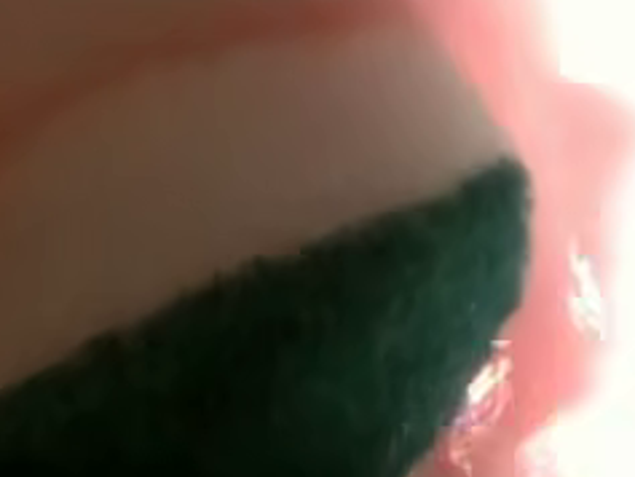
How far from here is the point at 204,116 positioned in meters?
0.079

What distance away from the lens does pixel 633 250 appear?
0.092 meters

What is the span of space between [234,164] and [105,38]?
1.6cm

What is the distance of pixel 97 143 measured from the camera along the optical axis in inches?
3.17

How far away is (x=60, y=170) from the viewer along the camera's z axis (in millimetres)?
81

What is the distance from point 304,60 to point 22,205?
1.18 inches

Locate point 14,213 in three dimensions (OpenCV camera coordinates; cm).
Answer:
(-2.9, -0.2, 8.3)

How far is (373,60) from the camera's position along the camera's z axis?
0.262 feet

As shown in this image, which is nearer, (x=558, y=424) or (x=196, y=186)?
(x=196, y=186)

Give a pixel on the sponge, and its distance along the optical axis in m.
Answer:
[221,384], 0.078 m

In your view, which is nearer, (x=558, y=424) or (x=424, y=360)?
(x=424, y=360)

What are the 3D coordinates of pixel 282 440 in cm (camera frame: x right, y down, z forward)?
(-0.3, 1.8, 7.7)

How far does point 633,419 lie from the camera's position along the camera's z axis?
0.338ft

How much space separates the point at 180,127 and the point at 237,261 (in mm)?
13

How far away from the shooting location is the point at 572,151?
3.39 inches

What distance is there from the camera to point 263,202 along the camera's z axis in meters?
0.078

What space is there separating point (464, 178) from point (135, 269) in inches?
1.24
